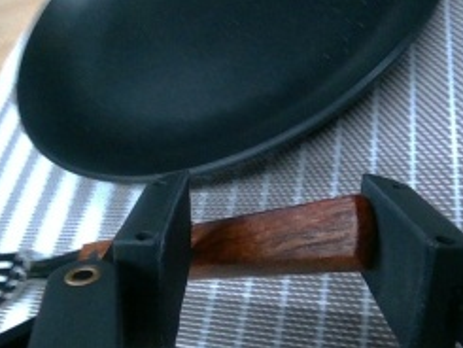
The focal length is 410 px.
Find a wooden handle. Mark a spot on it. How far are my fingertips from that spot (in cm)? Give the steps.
Where the fingertips would meet: pixel (266, 212), depth ≈ 11.2 cm
Wooden handle: pixel (308, 239), depth ≈ 9.1 cm
Forward = object depth - fingertip depth = 9.1 - 11.2 = -2.1 cm
Right of the fingertips ≈ 0.8 cm
Down from the fingertips ≈ 0.5 cm
Total distance = sqrt(forward^2 + right^2 + down^2) = sqrt((-2.1)^2 + 0.8^2 + 0.5^2) = 2.3 cm
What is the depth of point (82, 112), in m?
0.197
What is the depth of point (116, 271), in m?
0.070
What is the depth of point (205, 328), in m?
0.137
